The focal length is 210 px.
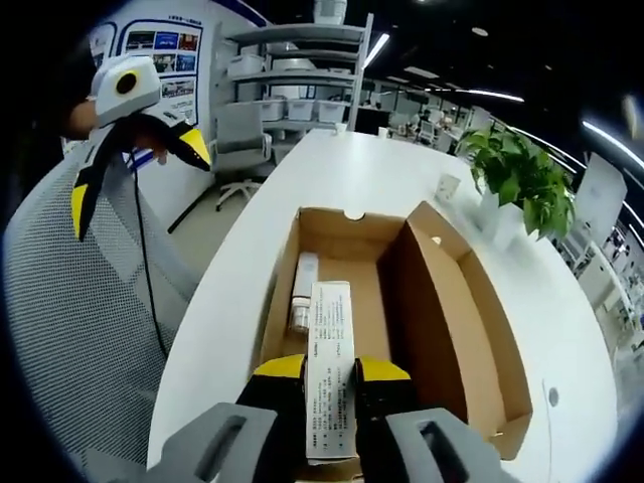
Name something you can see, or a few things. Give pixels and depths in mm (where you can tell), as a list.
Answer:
- chair [96,292]
- white printed pack [330,352]: 112 mm

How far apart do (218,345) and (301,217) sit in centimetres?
19.5

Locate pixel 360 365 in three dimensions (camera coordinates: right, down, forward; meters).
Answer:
(0.014, 0.056, 0.099)

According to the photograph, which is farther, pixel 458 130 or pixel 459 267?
pixel 458 130

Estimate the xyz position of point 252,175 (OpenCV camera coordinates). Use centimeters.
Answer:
(-81.7, -83.8, 192.9)

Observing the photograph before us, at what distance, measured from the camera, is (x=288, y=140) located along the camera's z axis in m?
2.38

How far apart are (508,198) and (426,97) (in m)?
6.56

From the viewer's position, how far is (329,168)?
2.121 feet

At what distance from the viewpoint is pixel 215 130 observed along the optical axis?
167.4 centimetres

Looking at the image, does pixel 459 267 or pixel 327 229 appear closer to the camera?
pixel 327 229

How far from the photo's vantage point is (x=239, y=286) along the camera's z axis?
0.28 metres

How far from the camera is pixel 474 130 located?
0.39m

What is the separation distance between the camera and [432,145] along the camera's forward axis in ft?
13.54

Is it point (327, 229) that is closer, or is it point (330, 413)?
point (330, 413)

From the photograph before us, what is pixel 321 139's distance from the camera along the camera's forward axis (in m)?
1.00

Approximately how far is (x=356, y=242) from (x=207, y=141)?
219.5 cm

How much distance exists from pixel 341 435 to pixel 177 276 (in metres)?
0.29

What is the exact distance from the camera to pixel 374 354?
0.23 m
